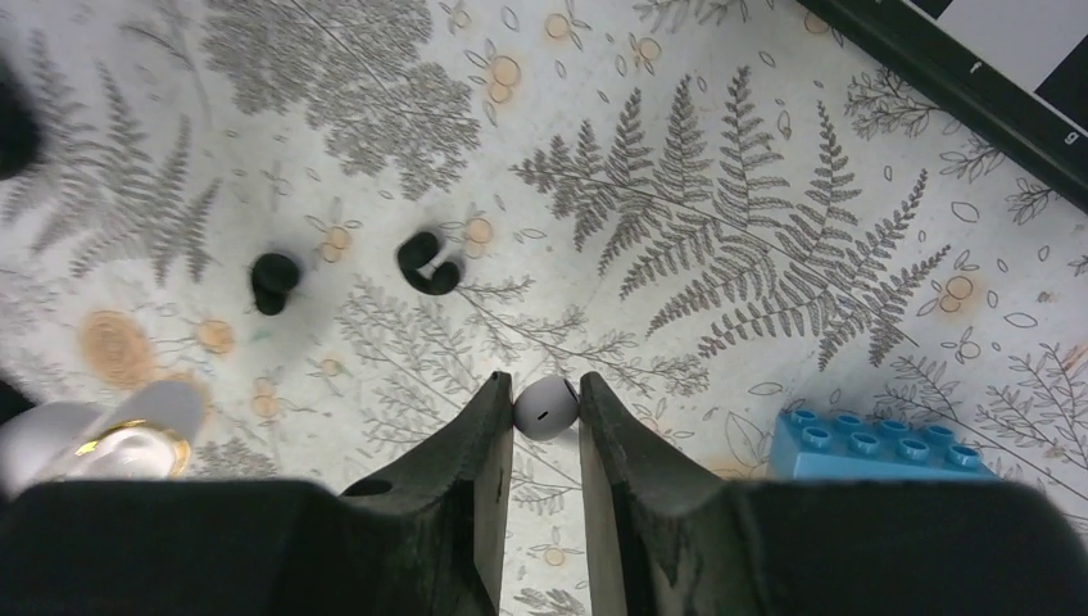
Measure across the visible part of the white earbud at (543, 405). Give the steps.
True span: about 1.5 cm
Endpoints: (530, 385), (561, 432)
Span in the image = sqrt((561 - 530)^2 + (432 - 385)^2) = 56 px
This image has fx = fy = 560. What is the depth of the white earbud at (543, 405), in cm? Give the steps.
Depth = focal length * true span / span in the image = 560 * 1.5 / 56 = 15.0 cm
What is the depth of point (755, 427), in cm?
22.2
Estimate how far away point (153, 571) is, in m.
0.030
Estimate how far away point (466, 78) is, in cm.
20.8
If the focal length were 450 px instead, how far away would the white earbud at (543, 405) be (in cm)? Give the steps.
Depth = focal length * true span / span in the image = 450 * 1.5 / 56 = 12.1 cm
